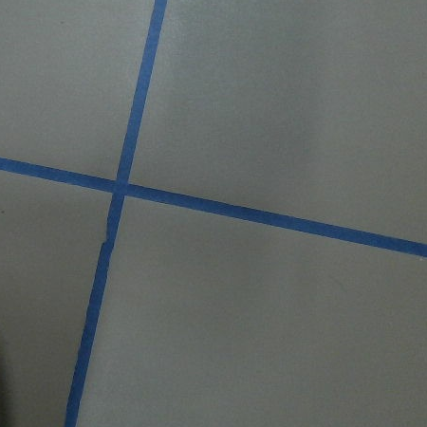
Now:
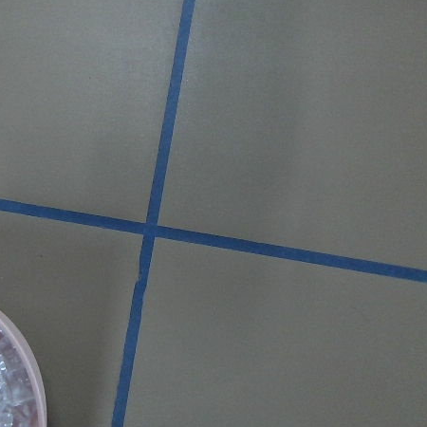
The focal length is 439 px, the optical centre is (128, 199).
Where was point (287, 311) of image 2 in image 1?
[260, 279]
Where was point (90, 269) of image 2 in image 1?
[55, 227]
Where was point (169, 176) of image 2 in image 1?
[143, 132]
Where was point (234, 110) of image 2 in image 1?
[216, 63]
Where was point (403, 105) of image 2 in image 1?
[397, 65]
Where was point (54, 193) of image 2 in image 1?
[19, 145]
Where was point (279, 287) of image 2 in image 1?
[254, 254]
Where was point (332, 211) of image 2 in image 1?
[315, 175]
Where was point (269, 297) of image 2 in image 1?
[243, 263]
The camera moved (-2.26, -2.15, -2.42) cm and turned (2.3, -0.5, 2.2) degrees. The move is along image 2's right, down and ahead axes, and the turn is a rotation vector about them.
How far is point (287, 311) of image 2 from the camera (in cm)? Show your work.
In image 1: (260, 279)
Lens distortion: small
With the camera's turn undone = (260, 279) rotated by (-2.3, 0.5, -2.2) degrees = (269, 292)
Shift in y = 292 − 311 = -19 px
Pixels from centre = 292 − 199 = 93 px
Depth = (focal length × move down − pixels from centre × move ahead) ÷ shift = (439 × (-2.15) − 93 × (-2.42)) ÷ (-19) = (-943.85 − (-225.06)) ÷ (-19) = -718.79 ÷ (-19) = 37.8 cm
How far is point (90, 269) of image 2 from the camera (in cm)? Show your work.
In image 1: (55, 227)
Lens distortion: small
With the camera's turn undone = (55, 227) rotated by (-2.3, 0.5, -2.2) degrees = (60, 247)
Shift in x = 60 − 90 = -30 px
Pixels from centre = 60 − 128 = -68 px
Depth = (focal length × move right − pixels from centre × move ahead) ÷ shift = (439 × (-2.26) − (-68) × (-2.42)) ÷ (-30) = (-992.14 − 164.56) ÷ (-30) = -1156.7 ÷ (-30) = 38.6 cm
